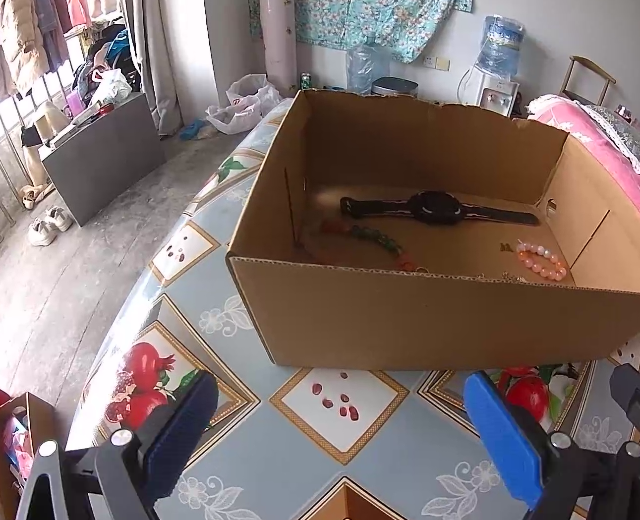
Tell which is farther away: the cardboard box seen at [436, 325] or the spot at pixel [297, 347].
The spot at pixel [297, 347]
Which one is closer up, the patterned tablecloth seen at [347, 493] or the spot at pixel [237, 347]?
The patterned tablecloth seen at [347, 493]
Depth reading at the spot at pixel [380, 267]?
Approx. 25.2 cm
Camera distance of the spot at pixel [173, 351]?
Approx. 20.9 cm
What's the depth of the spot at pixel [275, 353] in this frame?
Approx. 18.4 cm
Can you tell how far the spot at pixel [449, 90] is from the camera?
Approx. 169.3 cm
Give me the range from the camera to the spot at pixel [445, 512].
Approx. 12.6 cm
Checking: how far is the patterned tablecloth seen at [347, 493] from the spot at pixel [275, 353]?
Approx. 10.1 cm
